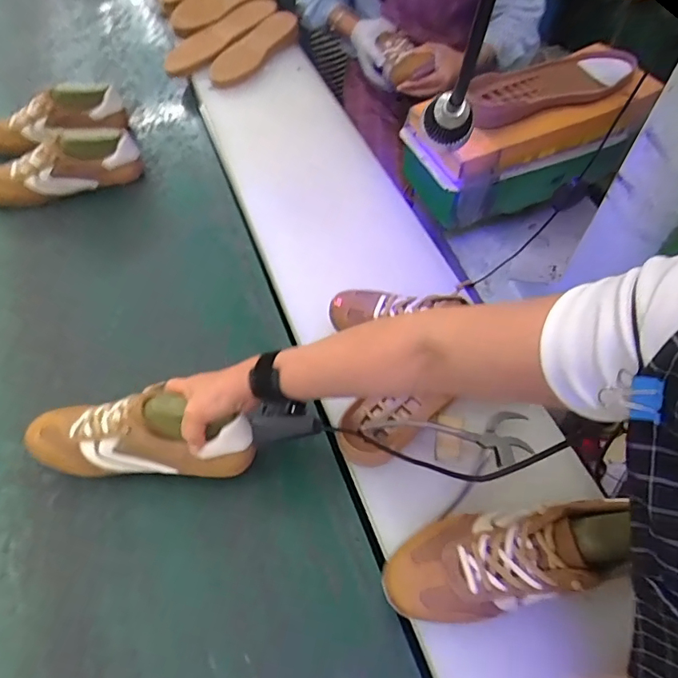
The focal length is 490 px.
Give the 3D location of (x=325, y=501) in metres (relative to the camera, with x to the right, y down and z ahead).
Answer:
(-0.017, 0.198, 0.600)

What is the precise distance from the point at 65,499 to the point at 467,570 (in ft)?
1.558

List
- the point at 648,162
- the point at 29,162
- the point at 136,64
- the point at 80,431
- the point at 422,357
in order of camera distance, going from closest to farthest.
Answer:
the point at 422,357 < the point at 648,162 < the point at 80,431 < the point at 29,162 < the point at 136,64

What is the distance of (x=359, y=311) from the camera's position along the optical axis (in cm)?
61.9

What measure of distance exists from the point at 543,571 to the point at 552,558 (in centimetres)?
1.4

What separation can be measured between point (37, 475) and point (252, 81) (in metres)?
0.821

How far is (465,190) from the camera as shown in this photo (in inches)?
29.80

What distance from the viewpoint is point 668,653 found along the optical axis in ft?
0.971

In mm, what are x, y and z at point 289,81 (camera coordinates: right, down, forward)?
(-100, -517, 991)

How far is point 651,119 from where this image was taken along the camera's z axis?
0.481 metres

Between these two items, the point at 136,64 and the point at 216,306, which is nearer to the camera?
the point at 216,306

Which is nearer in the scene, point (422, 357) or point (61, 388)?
point (422, 357)

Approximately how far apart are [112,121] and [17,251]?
37.1 cm

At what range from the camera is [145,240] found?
83.8 cm

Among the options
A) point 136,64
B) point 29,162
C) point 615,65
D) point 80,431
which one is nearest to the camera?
point 80,431

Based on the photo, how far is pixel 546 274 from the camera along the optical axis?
0.858 m

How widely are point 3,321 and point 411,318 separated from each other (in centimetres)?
66.8

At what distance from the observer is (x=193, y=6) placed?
119.2 centimetres

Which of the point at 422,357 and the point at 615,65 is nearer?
the point at 422,357

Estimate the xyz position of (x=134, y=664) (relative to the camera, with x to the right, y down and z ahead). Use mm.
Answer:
(-213, 340, 516)

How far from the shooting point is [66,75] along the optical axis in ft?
3.789

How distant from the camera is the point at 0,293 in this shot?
79.3 cm

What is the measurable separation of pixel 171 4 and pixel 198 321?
0.894 metres
